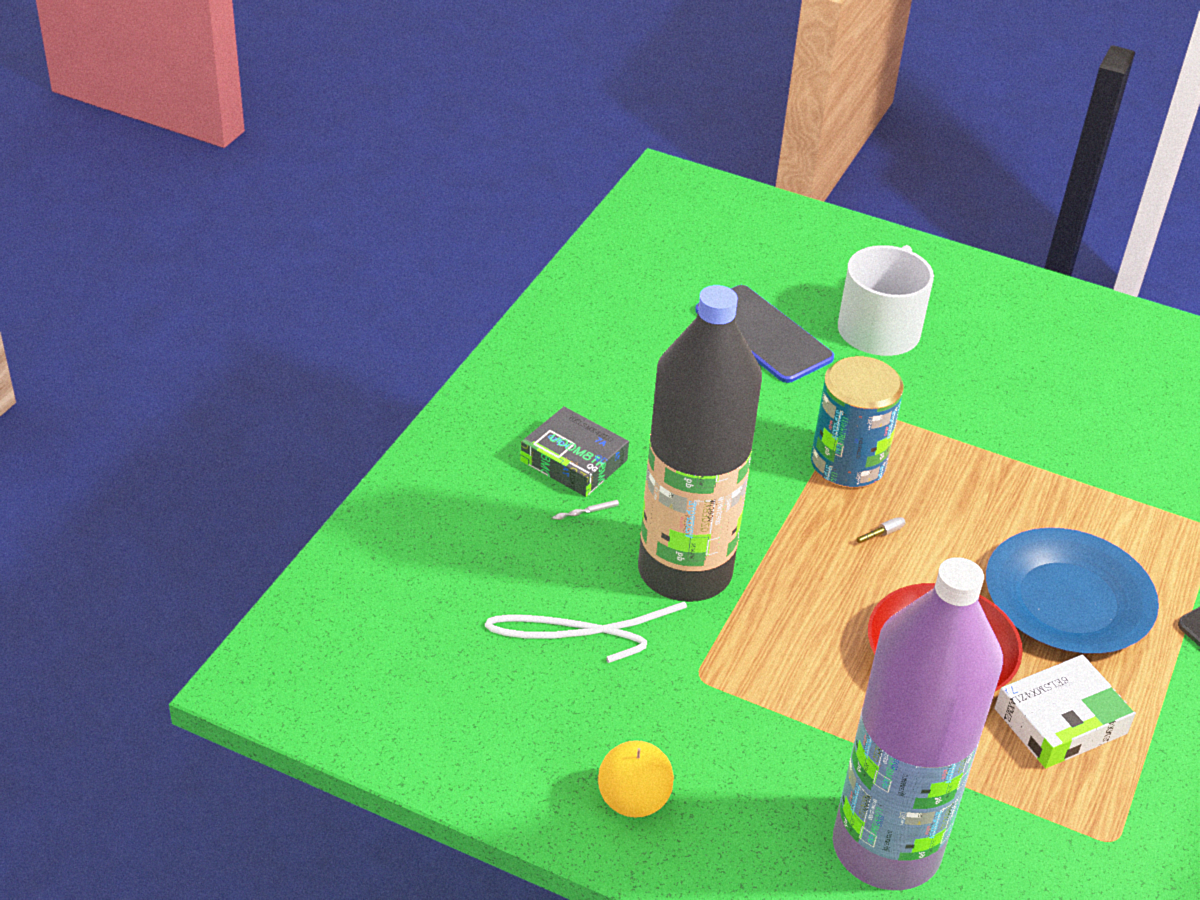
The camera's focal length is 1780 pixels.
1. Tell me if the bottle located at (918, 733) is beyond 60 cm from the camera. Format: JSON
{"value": true}
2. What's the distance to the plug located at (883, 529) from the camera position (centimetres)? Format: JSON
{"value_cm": 167}
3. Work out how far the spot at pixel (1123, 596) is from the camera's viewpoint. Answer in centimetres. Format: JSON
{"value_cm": 163}
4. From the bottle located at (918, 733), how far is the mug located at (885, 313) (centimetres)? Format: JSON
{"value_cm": 68}
